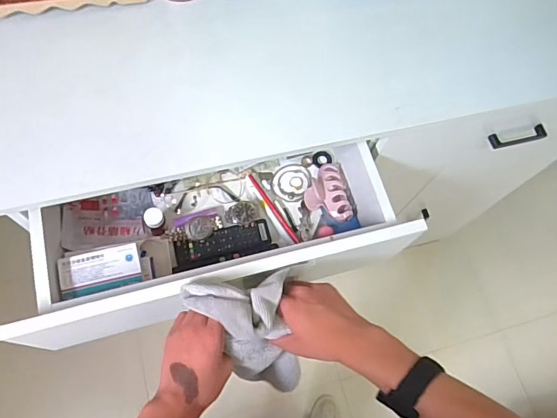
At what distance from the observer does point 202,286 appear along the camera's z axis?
50.9cm

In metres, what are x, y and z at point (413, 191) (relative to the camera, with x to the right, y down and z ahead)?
(0.315, -0.040, 1.025)

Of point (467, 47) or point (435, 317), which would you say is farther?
point (435, 317)

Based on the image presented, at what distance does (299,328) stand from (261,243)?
225 millimetres

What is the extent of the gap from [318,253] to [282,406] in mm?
1011

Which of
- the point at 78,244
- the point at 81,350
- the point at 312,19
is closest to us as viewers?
the point at 78,244

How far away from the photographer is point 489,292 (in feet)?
5.13

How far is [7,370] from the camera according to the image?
1.44 m

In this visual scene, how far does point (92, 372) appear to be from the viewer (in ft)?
4.60

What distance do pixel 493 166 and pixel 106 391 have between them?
52.25 inches

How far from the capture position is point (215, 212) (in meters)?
0.73

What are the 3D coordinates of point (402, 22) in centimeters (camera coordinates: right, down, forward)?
(20.9, -31.5, 74.7)

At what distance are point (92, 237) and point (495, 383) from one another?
141.3 centimetres

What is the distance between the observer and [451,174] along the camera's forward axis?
51.59 inches

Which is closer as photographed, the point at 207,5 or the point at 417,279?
the point at 207,5

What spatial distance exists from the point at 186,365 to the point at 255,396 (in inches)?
40.20

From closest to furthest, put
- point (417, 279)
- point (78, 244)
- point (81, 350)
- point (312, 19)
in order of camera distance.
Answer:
point (78, 244) → point (312, 19) → point (81, 350) → point (417, 279)

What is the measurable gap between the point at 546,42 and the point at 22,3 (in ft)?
2.75

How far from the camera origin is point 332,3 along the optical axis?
0.73 metres

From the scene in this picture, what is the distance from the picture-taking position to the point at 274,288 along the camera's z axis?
0.51 metres

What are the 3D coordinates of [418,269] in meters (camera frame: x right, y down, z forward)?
(0.502, 0.217, 1.576)

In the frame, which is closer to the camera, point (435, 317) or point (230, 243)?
point (230, 243)

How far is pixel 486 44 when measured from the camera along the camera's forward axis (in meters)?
0.77
